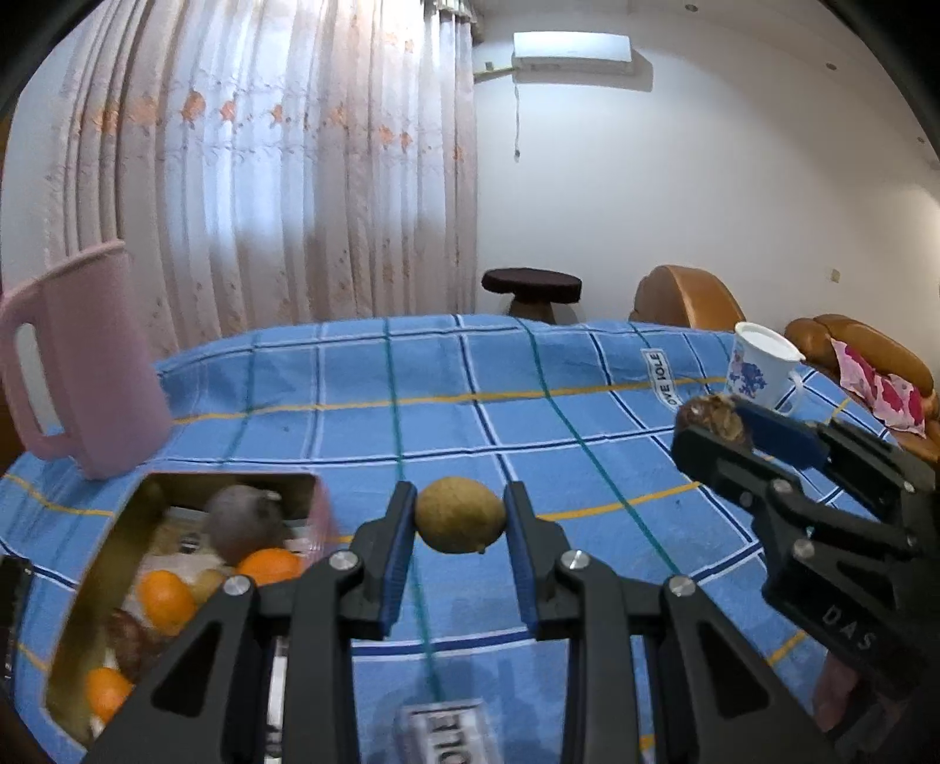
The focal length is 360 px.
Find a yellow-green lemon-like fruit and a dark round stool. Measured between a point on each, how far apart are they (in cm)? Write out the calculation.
Yellow-green lemon-like fruit: at (460, 515), depth ≈ 10.2 cm
Dark round stool: at (532, 288), depth ≈ 192.0 cm
Offset across the image ≈ 78.4 cm
Depth offset = 192.0 − 10.2 = 181.8 cm
Total distance = √(offset across the image² + depth offset²) = √(78.4² + 181.8²) = 198.0 cm
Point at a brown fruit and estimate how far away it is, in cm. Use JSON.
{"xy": [714, 418], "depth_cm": 11.5}
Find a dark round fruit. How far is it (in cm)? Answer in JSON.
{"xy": [244, 520], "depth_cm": 15.8}
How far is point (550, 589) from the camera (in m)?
0.072
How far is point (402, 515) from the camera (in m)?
0.099
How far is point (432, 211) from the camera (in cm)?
185.1
